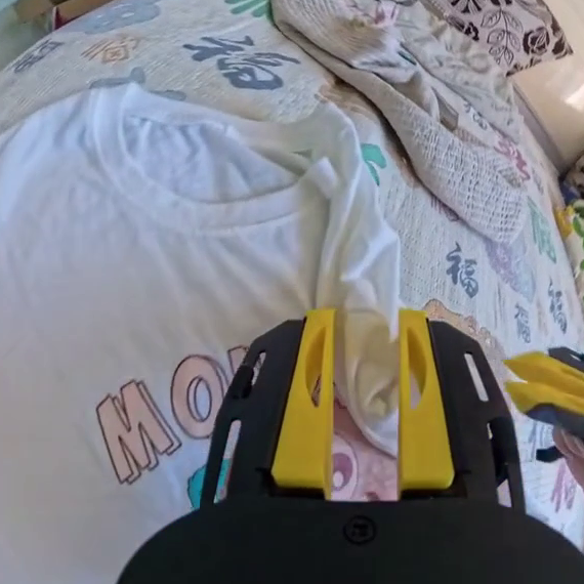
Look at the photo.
Which sits in front relative to the camera, the surface at x=527, y=426 or the surface at x=230, y=233? Answer in a sentence.
Answer: Checking the surface at x=527, y=426 against the surface at x=230, y=233, the one with less depth is the surface at x=230, y=233.
Which is nearer to the camera, would you say: the surface at x=507, y=59 or the surface at x=186, y=151? Answer in a sentence.
Answer: Of the surface at x=507, y=59 and the surface at x=186, y=151, nearest the camera position is the surface at x=186, y=151.
need distance the surface at x=176, y=368 to the surface at x=527, y=426
Use m. Answer in a sentence.
Answer: A string stretched from the surface at x=176, y=368 to the surface at x=527, y=426 would measure 0.394 meters.
I'd like to know the distance between the surface at x=230, y=233 and the surface at x=263, y=246. Use m. Answer in a sentence.
Answer: The straight-line distance between the surface at x=230, y=233 and the surface at x=263, y=246 is 0.022 meters.
The surface at x=176, y=368 or the surface at x=424, y=46: which one is nearer the camera? Answer in a sentence.
Answer: Weighing the surface at x=176, y=368 against the surface at x=424, y=46 for camera distance, the nearer is the surface at x=176, y=368.
From the camera, how far is the surface at x=263, y=246 in m? Answer in a sentence.
Answer: The z-distance from the camera to the surface at x=263, y=246 is 0.179 meters.
